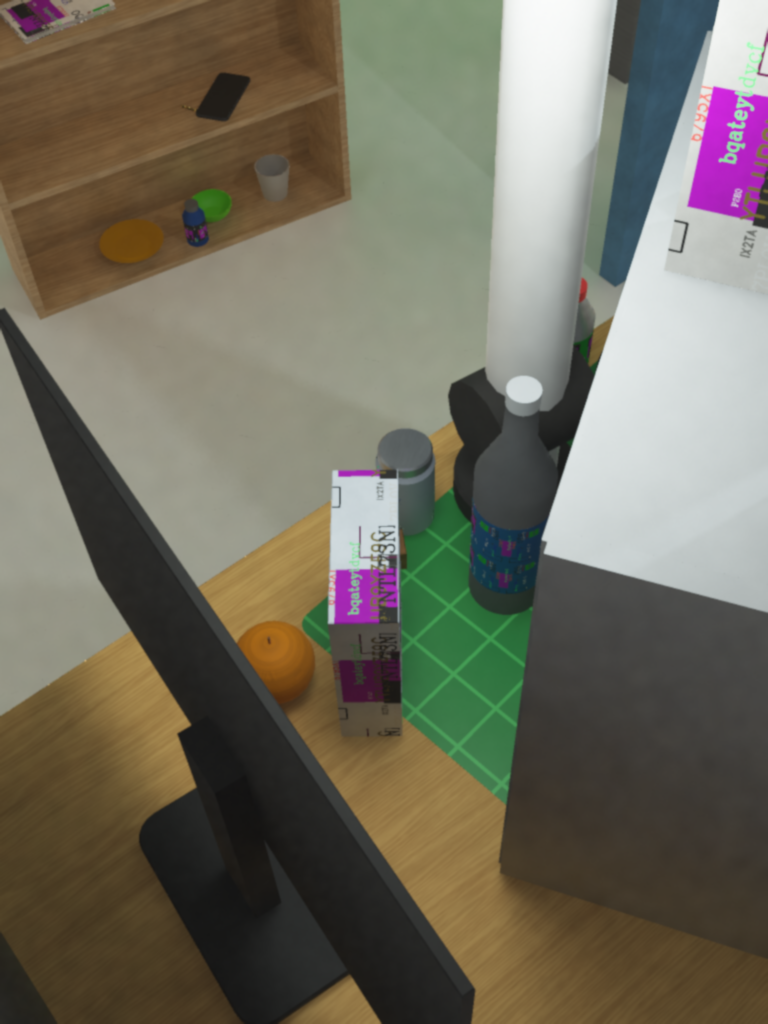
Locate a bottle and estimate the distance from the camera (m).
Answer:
(511,505), 1.118 m

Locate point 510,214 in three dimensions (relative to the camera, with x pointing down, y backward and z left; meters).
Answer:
(-0.241, -1.016, -0.102)

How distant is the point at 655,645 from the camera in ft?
2.420

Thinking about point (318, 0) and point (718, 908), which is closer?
point (718, 908)

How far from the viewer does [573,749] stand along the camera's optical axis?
2.880ft

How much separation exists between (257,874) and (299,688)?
21.1 cm

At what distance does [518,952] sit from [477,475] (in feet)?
1.363

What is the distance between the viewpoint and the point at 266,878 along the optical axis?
1.034m

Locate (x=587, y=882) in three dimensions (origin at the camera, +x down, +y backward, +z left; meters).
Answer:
(0.314, -1.063, -0.172)

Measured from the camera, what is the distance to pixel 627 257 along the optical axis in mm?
2682

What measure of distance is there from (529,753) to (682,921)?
0.275 meters

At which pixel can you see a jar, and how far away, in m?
(412, 476), 1.245 m

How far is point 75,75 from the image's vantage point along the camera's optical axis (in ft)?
8.371

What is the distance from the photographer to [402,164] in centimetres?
299.7

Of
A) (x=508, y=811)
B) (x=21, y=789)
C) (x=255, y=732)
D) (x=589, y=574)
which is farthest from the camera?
(x=21, y=789)

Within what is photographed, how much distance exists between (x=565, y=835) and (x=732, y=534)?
387mm

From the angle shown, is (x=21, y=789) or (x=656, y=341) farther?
(x=21, y=789)

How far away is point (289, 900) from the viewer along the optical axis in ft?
3.594

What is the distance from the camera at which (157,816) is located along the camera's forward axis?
114.4 cm
